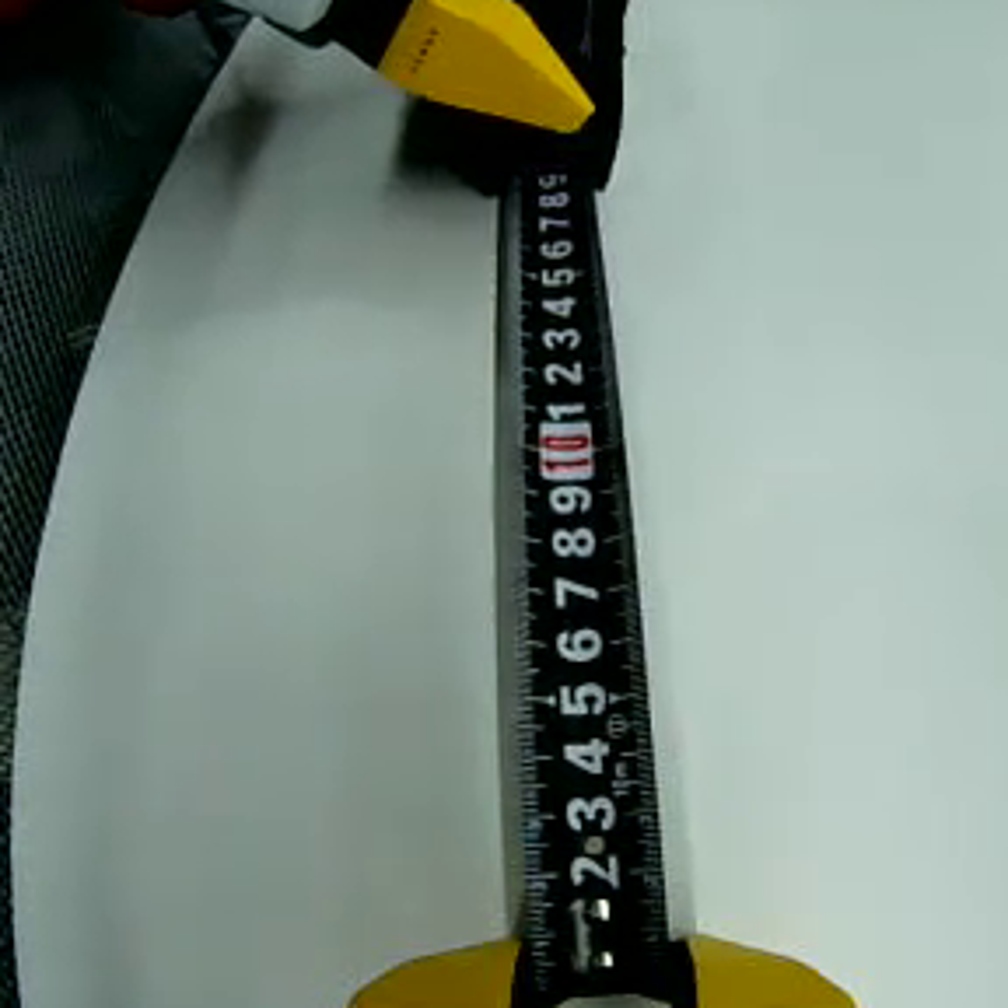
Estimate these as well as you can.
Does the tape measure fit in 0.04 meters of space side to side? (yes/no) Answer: Yes.
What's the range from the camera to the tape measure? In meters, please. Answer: 0.122 meters.
